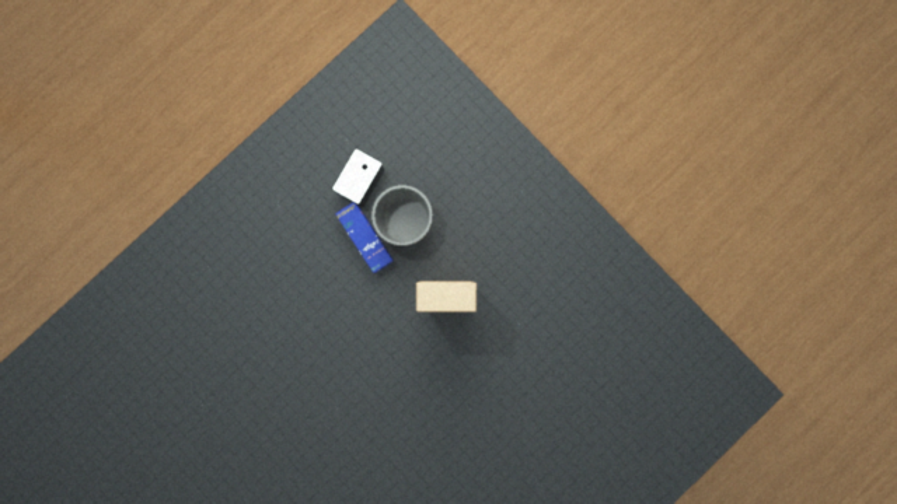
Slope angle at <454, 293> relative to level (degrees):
0
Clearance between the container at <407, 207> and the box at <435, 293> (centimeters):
7.0
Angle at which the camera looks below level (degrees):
87
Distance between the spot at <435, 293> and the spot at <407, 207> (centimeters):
25.9
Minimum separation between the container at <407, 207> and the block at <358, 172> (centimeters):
3.4
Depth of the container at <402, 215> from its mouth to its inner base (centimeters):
8.3
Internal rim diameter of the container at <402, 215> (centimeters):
9.9
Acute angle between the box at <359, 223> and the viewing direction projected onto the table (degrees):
34
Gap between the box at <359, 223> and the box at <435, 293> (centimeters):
6.9
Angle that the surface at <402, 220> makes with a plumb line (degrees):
90
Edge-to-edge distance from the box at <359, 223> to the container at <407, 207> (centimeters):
1.2
